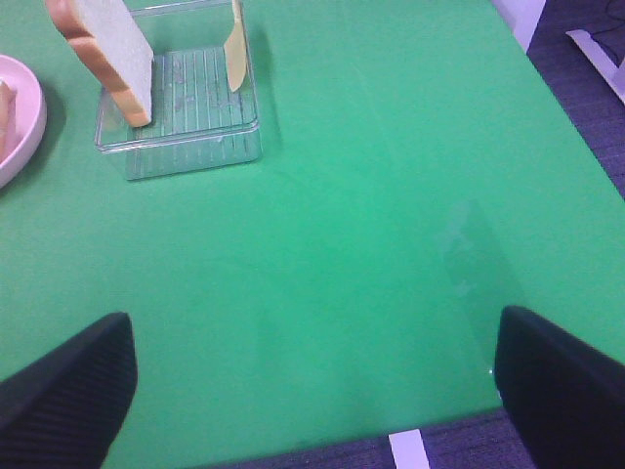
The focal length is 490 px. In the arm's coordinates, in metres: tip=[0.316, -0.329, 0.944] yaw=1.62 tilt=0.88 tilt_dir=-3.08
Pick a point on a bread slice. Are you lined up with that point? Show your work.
Bread slice: pixel (101, 29)
Where the gripper would land, going straight down: (310, 434)
Offset right in the picture ≈ -0.168 m
Offset up in the picture ≈ 0.294 m
Picture right, in the arm's axes = (cos(yaw), sin(yaw)) = (cos(1.62), sin(1.62)) = (-0.049, 0.999)
Picture up, in the arm's axes = (-sin(yaw), cos(yaw)) = (-0.999, -0.049)
Move = offset right × picture right + offset up × picture up = -0.168 × (-0.049, 0.999) + 0.294 × (-0.999, -0.049) = (-0.285, -0.182) m
Goal = tip + move = (0.316, -0.329) + (-0.285, -0.182) = (0.031, -0.511) m
Length of the move = √((-0.285)² + (-0.182)²) = 0.338 m
Lined up (within 0.02 m)? 0.338 ≥ 0.02, so no
